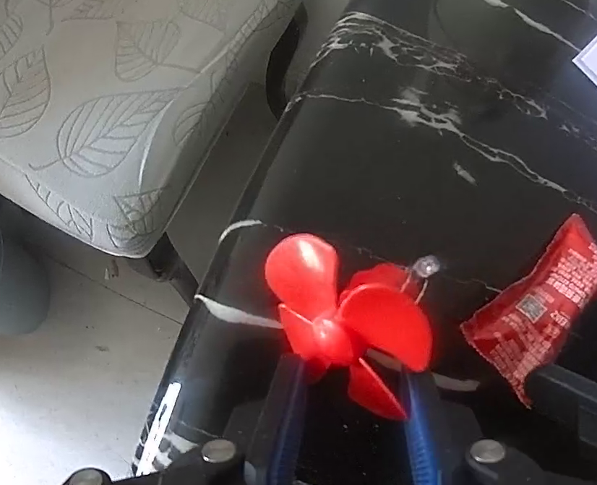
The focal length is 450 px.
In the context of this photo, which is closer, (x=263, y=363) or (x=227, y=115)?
(x=263, y=363)

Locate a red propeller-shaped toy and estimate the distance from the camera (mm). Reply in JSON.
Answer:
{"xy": [350, 317], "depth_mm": 106}

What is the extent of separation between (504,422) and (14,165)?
52.1cm

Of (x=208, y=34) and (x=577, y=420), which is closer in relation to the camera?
(x=577, y=420)

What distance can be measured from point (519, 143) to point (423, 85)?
0.045m

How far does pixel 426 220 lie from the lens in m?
0.145

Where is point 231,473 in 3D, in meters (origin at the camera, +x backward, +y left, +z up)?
(-0.075, 0.014, -0.043)

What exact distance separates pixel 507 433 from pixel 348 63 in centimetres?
14.7

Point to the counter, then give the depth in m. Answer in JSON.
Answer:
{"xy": [444, 129], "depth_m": 0.156}

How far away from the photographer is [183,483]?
0.069 metres

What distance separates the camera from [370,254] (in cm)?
14.1

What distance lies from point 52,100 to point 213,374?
18.37 inches

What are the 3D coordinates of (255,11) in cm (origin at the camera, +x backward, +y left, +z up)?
(-52.1, 6.3, 29.9)

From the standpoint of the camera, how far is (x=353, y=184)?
0.484 ft

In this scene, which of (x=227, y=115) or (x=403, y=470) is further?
(x=227, y=115)

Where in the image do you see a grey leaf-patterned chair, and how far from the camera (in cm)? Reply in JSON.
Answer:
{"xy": [82, 71], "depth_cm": 46.3}

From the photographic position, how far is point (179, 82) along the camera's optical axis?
0.475 m

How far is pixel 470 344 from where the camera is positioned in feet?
0.432

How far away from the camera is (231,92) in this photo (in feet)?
1.679

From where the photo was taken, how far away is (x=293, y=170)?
0.487 ft
